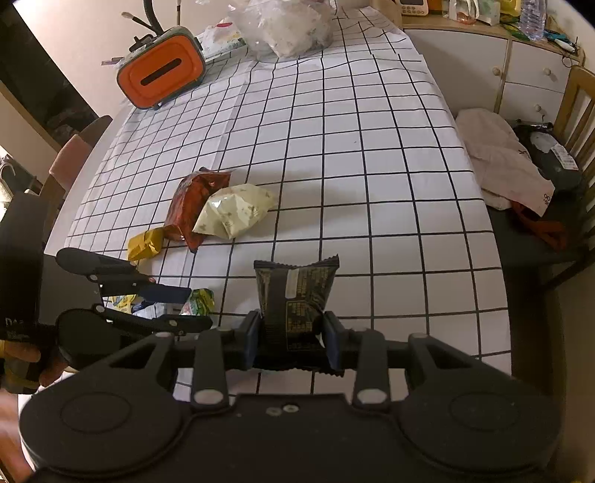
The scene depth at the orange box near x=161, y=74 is 45 centimeters.
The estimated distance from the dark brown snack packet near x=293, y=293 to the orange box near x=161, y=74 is 59 centimeters.
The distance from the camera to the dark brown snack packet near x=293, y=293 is 13 centimeters.
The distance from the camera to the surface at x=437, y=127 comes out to 29 centimeters.
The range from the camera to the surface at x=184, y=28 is 42 centimeters.
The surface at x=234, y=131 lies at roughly 38 centimeters from the camera.
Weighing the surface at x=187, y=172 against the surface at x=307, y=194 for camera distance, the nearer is the surface at x=307, y=194.
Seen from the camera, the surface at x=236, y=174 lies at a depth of 34 centimeters.
